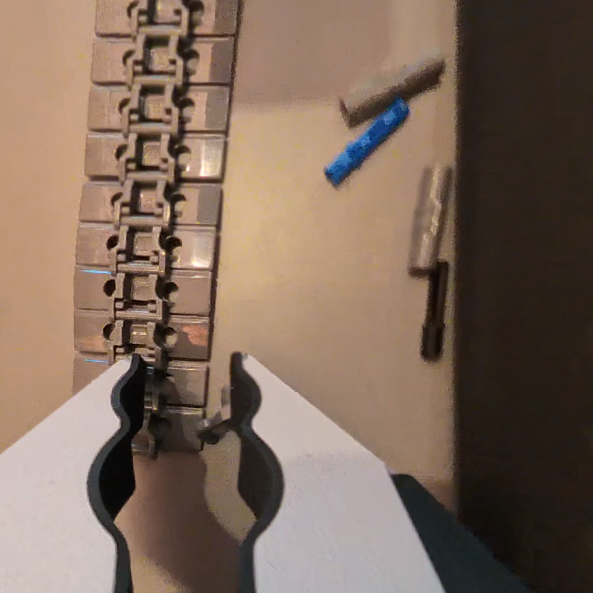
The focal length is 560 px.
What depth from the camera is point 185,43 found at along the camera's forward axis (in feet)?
0.542

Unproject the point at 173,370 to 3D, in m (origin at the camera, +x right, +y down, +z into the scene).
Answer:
(-0.035, 0.022, 0.152)

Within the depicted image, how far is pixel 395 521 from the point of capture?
3.30 inches

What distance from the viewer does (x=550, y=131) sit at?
14.3 centimetres

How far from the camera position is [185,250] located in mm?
157

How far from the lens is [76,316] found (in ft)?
0.499

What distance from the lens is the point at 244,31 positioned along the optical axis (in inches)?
6.54

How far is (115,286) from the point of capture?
0.508ft

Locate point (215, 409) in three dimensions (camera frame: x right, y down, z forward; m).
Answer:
(-0.024, 0.032, 0.151)

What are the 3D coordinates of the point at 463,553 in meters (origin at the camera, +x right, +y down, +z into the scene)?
(0.023, 0.037, 0.080)

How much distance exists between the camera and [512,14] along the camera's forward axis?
0.491 ft

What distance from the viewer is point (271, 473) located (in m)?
0.092
